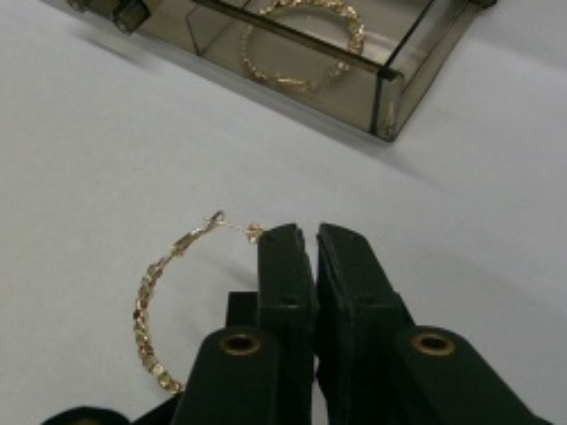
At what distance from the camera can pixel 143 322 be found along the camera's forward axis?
135 millimetres

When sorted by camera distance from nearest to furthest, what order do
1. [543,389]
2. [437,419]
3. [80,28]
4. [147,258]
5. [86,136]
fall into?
[437,419], [543,389], [147,258], [86,136], [80,28]

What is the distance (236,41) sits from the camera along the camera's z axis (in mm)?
161

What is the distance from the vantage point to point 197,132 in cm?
16.7

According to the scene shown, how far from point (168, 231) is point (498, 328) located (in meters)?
0.096

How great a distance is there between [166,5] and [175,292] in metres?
0.097

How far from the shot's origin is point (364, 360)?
0.249 ft

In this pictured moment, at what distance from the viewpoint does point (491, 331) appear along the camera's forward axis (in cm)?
12.7

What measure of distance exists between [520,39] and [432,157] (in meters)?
0.061

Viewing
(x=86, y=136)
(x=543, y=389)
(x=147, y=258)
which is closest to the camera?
(x=543, y=389)

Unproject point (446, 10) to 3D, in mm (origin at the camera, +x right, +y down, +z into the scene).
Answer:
(50, -63, 157)

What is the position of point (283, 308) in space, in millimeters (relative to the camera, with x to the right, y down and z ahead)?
(0, 15, 75)

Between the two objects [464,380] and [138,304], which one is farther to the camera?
[138,304]

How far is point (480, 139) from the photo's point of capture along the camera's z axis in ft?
0.515

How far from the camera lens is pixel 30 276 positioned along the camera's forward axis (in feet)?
0.473

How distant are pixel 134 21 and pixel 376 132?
93mm

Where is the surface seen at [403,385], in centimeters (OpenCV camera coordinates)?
(1.6, 2.3, 6.6)

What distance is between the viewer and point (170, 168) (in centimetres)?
16.0

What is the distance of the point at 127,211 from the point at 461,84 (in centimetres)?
11.8

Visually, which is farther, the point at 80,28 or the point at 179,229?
the point at 80,28

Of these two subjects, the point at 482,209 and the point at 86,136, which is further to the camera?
the point at 86,136

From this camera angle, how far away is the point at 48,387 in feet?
0.417

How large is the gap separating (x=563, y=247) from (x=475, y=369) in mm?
89
